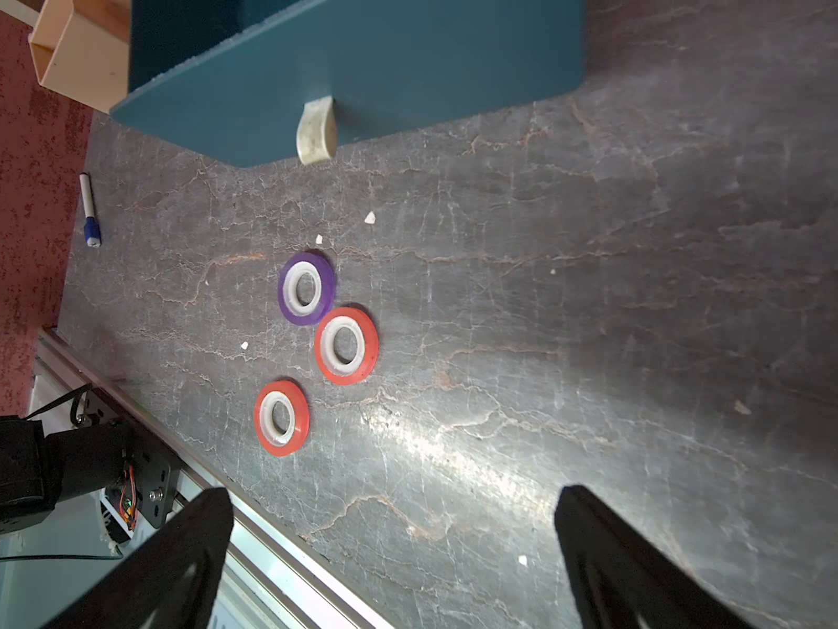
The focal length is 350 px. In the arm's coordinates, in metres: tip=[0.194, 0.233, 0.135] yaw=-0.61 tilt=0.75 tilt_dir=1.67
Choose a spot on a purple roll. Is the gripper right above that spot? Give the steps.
Purple roll: at (312, 265)
Going straight down, the gripper lands at: (503, 420)
Offset right in the picture ≈ -0.141 m
Offset up in the picture ≈ 0.095 m
Picture right, in the arm's axes = (cos(yaw), sin(yaw)) = (cos(-0.61), sin(-0.61)) = (0.820, -0.573)
Picture up, in the arm's axes = (-sin(yaw), cos(yaw)) = (0.573, 0.820)
Move = offset right × picture right + offset up × picture up = -0.141 × (0.820, -0.573) + 0.095 × (0.573, 0.820) = (-0.061, 0.159) m
Goal = tip + move = (0.194, 0.233) + (-0.061, 0.159) = (0.133, 0.392) m
Length of the move = √((-0.061)² + 0.159²) = 0.170 m
Lined up (within 0.02 m)? 0.170 ≥ 0.02, so no
